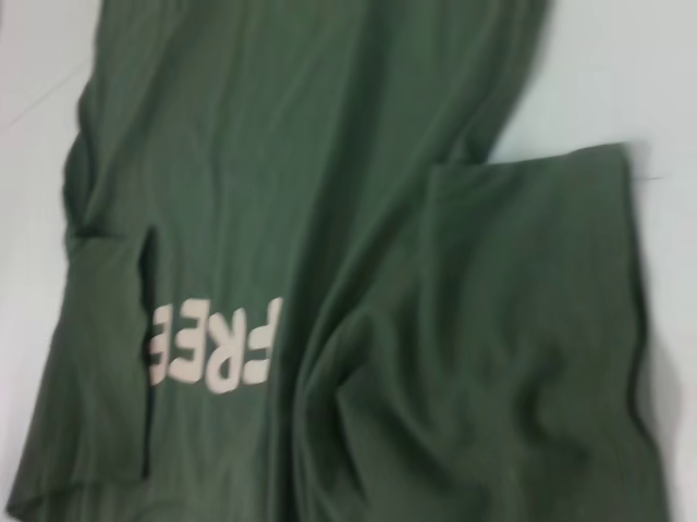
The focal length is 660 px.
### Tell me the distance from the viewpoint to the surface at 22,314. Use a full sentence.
The surface at 22,314 lies at roughly 688 millimeters from the camera.

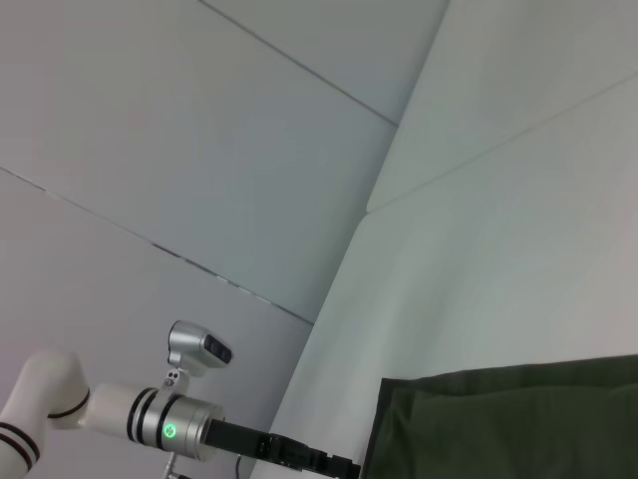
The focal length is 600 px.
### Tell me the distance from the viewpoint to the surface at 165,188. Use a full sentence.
The surface at 165,188 lies at roughly 1009 millimeters from the camera.

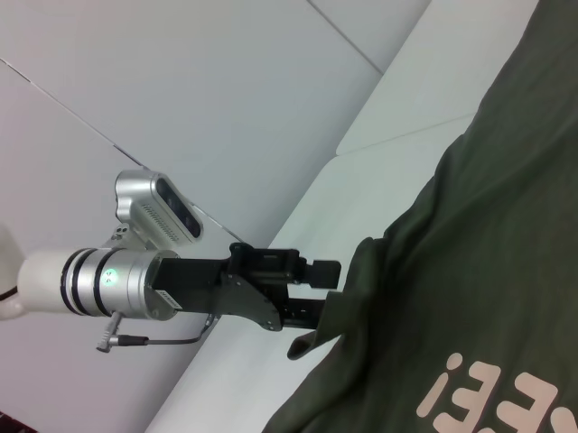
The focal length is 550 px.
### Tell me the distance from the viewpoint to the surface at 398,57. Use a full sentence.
The surface at 398,57 lies at roughly 1011 millimeters from the camera.

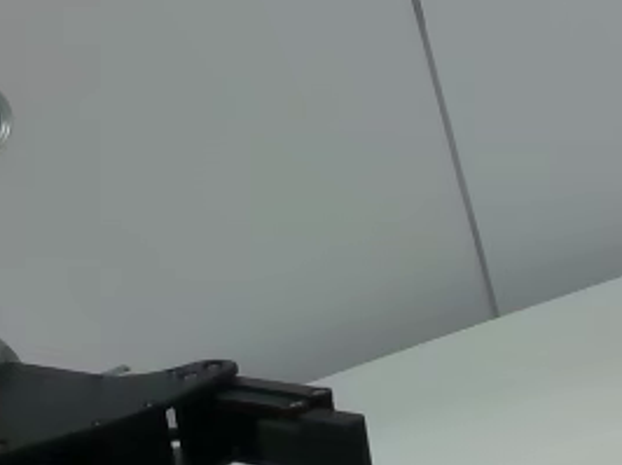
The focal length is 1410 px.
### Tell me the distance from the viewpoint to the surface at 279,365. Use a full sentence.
The surface at 279,365 lies at roughly 956 millimeters from the camera.

